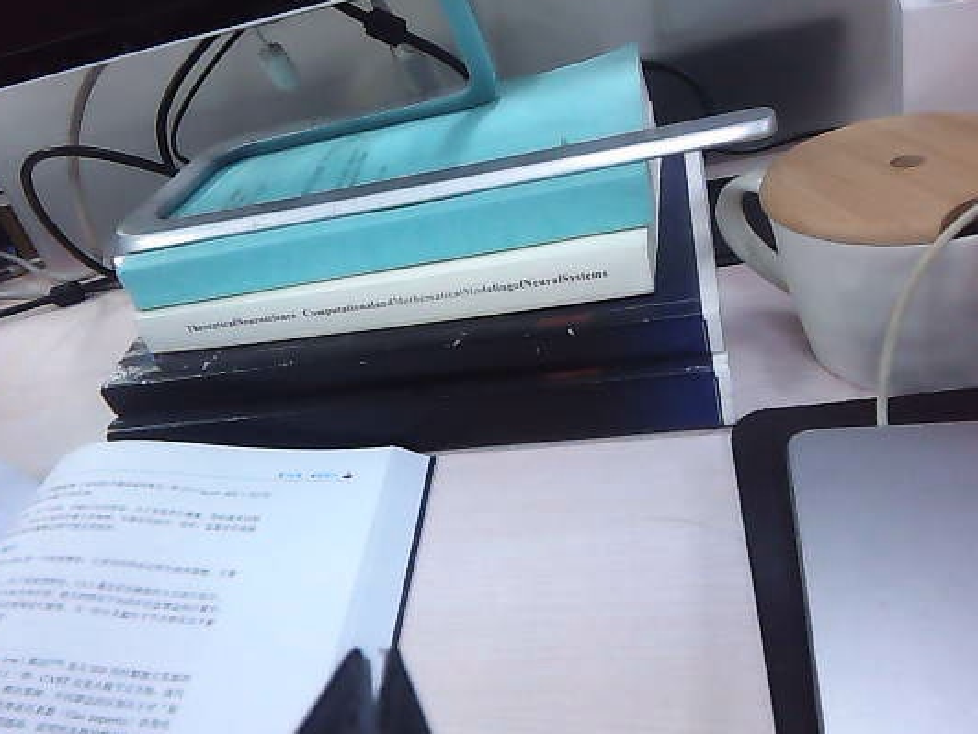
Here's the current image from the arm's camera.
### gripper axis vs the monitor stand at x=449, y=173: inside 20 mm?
No.

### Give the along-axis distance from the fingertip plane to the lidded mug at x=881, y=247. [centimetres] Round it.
20

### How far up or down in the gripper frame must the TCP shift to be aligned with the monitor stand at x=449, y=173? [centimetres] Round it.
5 down

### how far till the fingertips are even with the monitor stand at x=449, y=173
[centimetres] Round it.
30

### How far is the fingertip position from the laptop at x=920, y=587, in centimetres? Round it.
19

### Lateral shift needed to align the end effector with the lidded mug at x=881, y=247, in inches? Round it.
6 right

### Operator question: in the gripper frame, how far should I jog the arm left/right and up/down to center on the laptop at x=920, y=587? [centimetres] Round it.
13 right / 10 down

